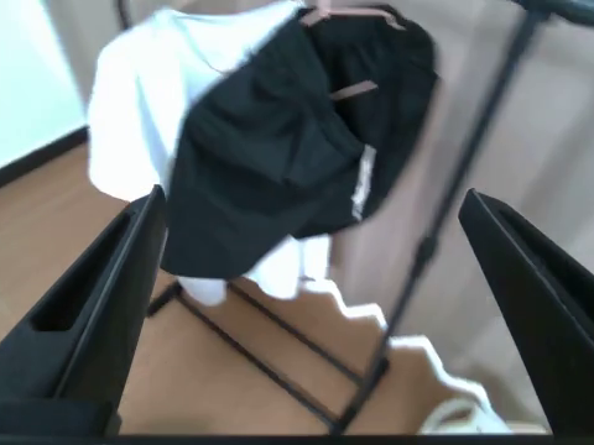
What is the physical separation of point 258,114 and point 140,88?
0.240m

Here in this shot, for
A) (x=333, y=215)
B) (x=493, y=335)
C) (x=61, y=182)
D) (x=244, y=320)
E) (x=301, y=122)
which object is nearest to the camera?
(x=301, y=122)

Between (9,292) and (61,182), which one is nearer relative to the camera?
(9,292)

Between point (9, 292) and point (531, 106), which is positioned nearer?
point (531, 106)

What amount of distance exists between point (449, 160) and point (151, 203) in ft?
2.640

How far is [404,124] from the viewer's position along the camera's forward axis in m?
0.630

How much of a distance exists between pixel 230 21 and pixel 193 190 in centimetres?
26.9

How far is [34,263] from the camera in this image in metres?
1.504

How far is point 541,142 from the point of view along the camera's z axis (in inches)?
27.38

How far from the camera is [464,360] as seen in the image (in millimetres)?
1216

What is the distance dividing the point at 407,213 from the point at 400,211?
1.9cm

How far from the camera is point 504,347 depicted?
3.502ft

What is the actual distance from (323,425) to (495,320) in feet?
1.898

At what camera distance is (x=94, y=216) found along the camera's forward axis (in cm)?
169.4

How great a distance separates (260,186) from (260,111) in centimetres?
12.2

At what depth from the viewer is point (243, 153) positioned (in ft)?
1.848

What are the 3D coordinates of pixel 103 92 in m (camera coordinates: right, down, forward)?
(-0.312, -0.211, 0.632)

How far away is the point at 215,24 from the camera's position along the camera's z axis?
1.996 ft

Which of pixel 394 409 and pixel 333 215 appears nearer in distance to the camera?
pixel 333 215

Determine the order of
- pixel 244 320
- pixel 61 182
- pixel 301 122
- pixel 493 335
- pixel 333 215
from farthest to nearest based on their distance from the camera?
1. pixel 61 182
2. pixel 244 320
3. pixel 493 335
4. pixel 333 215
5. pixel 301 122

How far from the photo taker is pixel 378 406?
1232mm

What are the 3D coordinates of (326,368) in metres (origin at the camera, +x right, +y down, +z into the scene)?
(0.095, 0.478, 1.306)

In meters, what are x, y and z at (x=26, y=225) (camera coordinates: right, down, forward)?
(-1.131, 0.012, 1.627)
